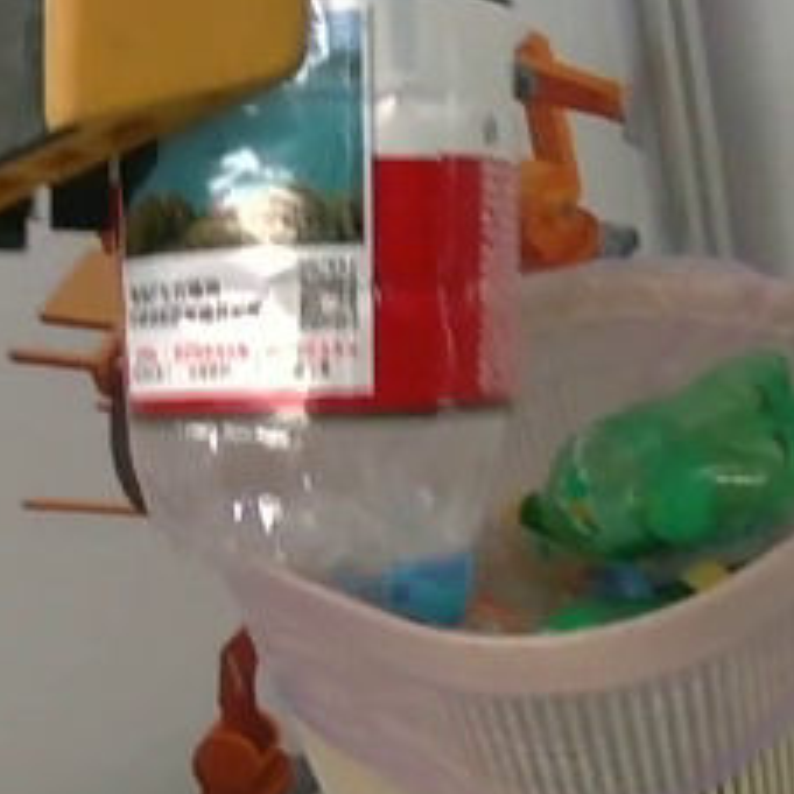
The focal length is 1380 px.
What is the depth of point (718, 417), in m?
0.54
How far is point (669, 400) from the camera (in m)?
0.56
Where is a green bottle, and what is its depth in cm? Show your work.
Location: (708, 463)
Edges: (648, 405), (712, 545)
Span in the image = sqrt((712 - 648)^2 + (545 - 405)^2) = 154 px
Actual span: about 6.3 cm
Depth = focal length * actual span / span in the image = 1380 * 6.3 / 154 = 56.5 cm
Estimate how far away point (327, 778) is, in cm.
53.4
